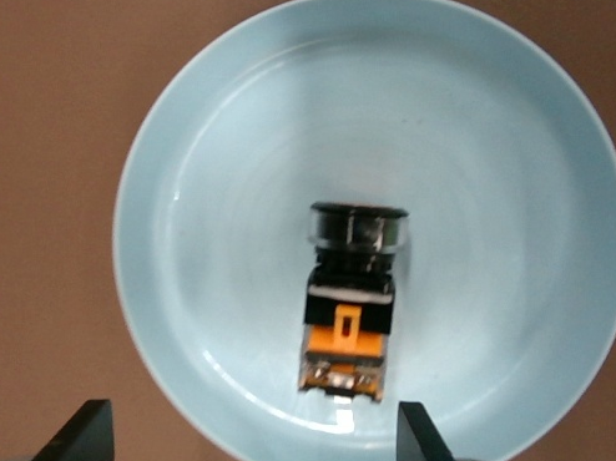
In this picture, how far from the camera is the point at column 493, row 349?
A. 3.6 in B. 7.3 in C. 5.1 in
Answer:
B.
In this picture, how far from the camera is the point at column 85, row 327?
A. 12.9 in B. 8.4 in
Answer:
B.
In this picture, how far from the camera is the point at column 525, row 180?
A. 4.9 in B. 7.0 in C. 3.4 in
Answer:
B.
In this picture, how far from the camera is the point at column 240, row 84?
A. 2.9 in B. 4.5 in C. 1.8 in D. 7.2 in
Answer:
D.
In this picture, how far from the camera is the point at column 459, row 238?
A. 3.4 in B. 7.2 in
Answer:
B.
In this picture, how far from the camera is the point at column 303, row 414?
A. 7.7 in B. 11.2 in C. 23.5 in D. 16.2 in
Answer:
A.
